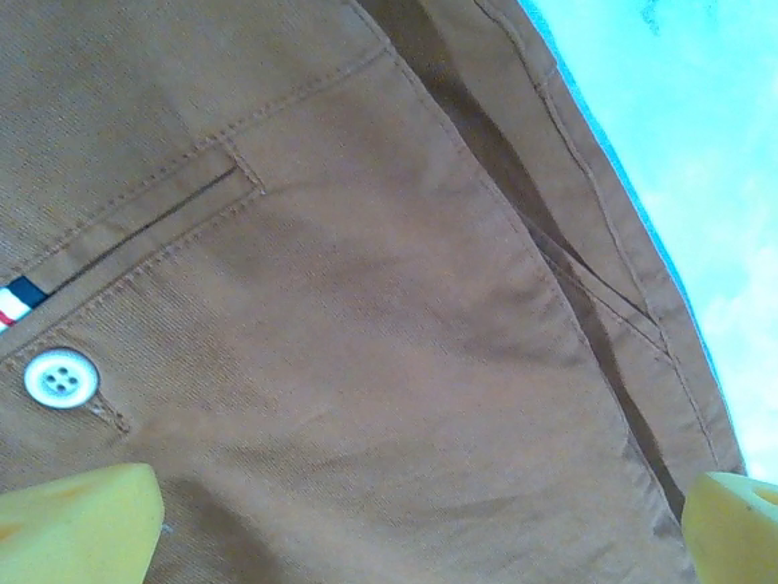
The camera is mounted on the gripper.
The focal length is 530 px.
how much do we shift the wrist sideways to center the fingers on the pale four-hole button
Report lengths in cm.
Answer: Left by 10.0 centimeters.
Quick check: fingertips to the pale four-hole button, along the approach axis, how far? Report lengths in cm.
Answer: 5.0 centimeters.
